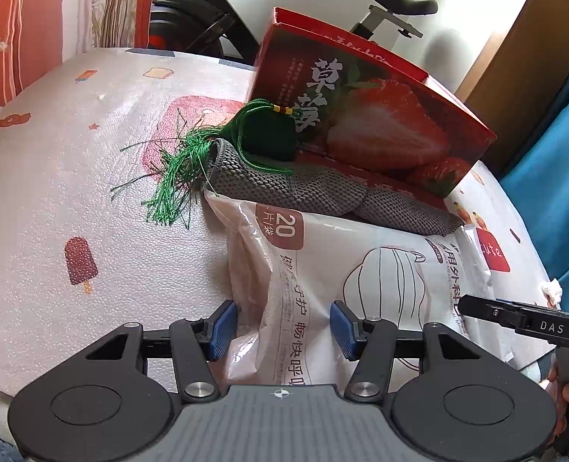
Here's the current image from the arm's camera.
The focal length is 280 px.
- Find which of point (x=180, y=361) and point (x=401, y=218) lies farther from the camera.
- That would be point (x=401, y=218).
- dist point (x=197, y=335) to point (x=195, y=307)?
- Just about 0.07 metres.
- How much distance lies between point (x=463, y=294) and point (x=180, y=361), point to point?
- approx 0.24 metres
